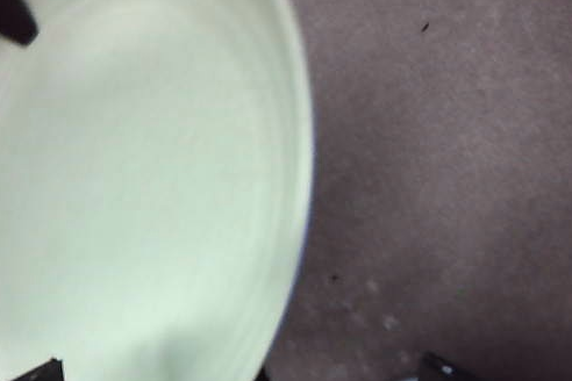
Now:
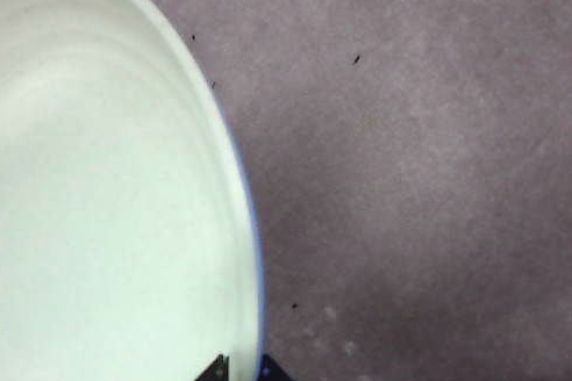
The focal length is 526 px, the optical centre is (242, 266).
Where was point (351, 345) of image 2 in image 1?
[391, 320]
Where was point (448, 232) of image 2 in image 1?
[507, 210]
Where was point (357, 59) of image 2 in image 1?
[426, 27]
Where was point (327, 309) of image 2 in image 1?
[369, 282]
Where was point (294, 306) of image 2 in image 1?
[334, 277]
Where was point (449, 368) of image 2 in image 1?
[493, 348]
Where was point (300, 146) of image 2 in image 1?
[355, 115]
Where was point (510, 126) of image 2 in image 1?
out of view
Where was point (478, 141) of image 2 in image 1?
[549, 117]
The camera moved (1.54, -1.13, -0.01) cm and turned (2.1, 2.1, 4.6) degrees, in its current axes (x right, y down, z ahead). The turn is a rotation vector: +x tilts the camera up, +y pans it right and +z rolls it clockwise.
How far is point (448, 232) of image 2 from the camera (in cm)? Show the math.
In image 1: (507, 210)
Lens distortion: small
With the camera's turn undone = (507, 210) rotated by (-2.1, -2.1, -4.6) degrees = (478, 210)
Disparity in x = 478 − 448 = 30 px
Pixels from centre = 478 − 242 = 236 px
Depth = (focal length × move right − pixels from centre × move ahead) / disparity = (526 × 1.54 − 236 × (-0.01)) / 30 = (810.04 − (-2.36)) / 30 = 812.4 / 30 = 27.1 cm
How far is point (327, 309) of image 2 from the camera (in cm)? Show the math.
In image 1: (369, 282)
Lens distortion: small
With the camera's turn undone = (369, 282) rotated by (-2.1, -2.1, -4.6) degrees = (351, 292)
Disparity in x = 351 − 327 = 24 px
Pixels from centre = 351 − 242 = 109 px
Depth = (focal length × move right − pixels from centre × move ahead) / disparity = (526 × 1.54 − 109 × (-0.01)) / 24 = (810.04 − (-1.09)) / 24 = 811.13 / 24 = 33.8 cm
